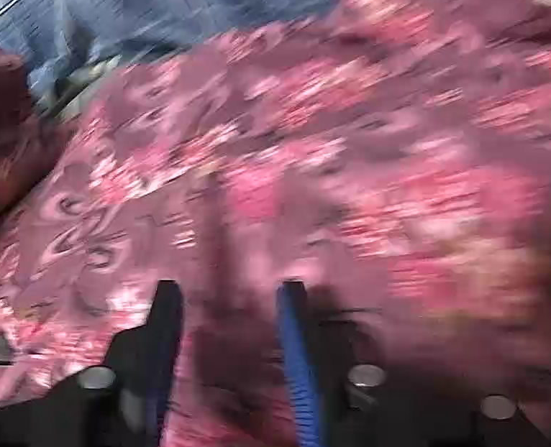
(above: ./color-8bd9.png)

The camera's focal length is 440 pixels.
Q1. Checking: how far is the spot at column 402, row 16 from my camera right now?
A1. Around 18.8 centimeters.

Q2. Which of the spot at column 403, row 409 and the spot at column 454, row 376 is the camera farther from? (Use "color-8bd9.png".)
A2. The spot at column 454, row 376.

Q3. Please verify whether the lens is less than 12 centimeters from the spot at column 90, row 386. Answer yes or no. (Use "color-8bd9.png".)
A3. Yes.

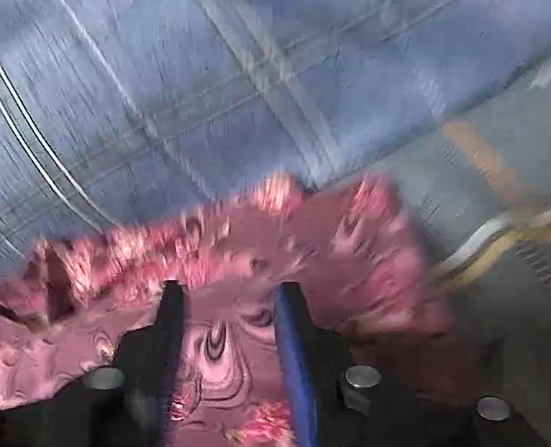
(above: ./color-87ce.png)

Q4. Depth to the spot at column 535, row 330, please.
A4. Around 14.5 centimeters.

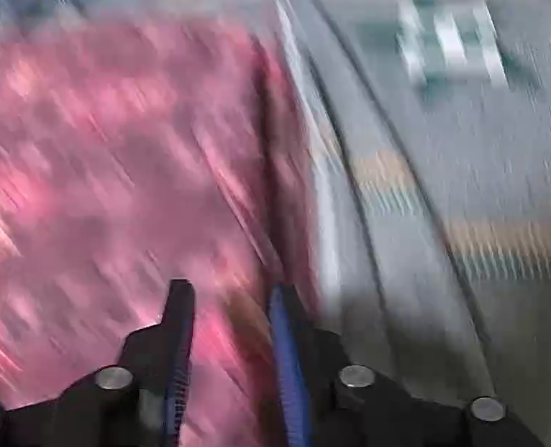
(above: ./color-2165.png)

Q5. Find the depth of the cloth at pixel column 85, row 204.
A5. Around 18.3 centimeters.

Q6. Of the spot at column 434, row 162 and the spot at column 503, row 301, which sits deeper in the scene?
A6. The spot at column 434, row 162.

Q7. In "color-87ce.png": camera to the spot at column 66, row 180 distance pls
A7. Around 25.4 centimeters.

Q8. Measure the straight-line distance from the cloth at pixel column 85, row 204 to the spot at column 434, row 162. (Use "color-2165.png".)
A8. Around 15.7 centimeters.

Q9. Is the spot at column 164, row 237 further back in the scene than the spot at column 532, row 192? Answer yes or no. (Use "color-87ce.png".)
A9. Yes.

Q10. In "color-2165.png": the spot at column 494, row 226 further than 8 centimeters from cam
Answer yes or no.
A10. Yes.

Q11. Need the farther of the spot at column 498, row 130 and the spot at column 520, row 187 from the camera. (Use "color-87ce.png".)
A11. The spot at column 498, row 130.

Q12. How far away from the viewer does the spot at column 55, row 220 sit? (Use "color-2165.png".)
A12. Around 18.2 centimeters.

